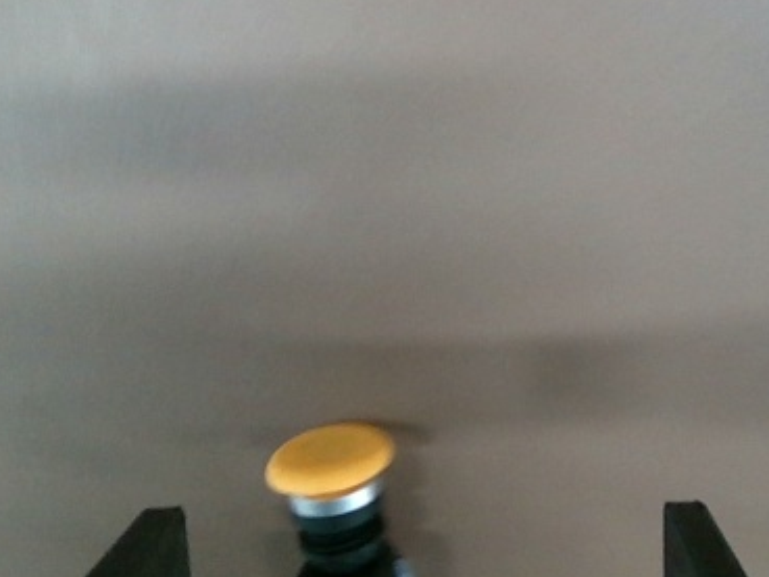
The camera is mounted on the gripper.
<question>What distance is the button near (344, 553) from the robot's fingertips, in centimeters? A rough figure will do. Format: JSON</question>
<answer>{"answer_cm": 11}</answer>
